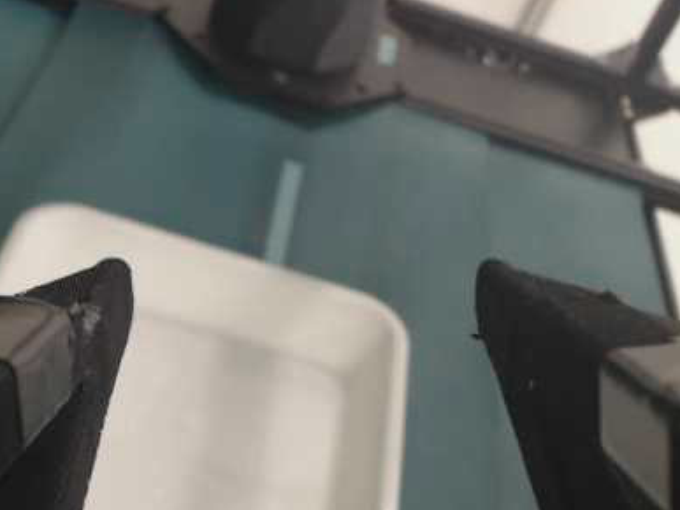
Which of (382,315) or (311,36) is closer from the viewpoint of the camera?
(382,315)

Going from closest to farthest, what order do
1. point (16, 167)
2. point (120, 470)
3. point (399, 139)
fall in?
point (120, 470) → point (16, 167) → point (399, 139)

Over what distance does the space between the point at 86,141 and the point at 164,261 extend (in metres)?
0.138

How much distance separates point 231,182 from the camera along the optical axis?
71.3 cm

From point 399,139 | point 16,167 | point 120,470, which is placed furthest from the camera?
point 399,139

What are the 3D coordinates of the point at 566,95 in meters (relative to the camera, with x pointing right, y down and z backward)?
(0.194, -0.136, -0.957)

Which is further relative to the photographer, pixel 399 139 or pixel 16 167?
pixel 399 139

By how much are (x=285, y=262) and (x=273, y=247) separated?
0.015m

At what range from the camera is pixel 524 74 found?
37.87 inches

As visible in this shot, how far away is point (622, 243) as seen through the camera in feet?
2.672

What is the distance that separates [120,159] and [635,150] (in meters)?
0.452

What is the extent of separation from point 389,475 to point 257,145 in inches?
11.72

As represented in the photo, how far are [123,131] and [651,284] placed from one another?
37.8 cm

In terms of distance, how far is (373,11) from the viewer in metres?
0.818

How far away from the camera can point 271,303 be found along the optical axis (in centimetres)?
61.3

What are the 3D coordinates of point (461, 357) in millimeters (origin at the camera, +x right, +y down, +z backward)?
(72, 61, -662)

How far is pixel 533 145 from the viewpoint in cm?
86.5

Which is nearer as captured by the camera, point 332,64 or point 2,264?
point 2,264

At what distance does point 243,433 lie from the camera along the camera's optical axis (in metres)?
0.566

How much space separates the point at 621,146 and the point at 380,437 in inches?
18.13

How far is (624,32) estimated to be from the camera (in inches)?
57.46

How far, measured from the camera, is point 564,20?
1.453 meters

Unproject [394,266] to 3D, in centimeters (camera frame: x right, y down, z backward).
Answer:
(3.4, 0.7, -70.5)
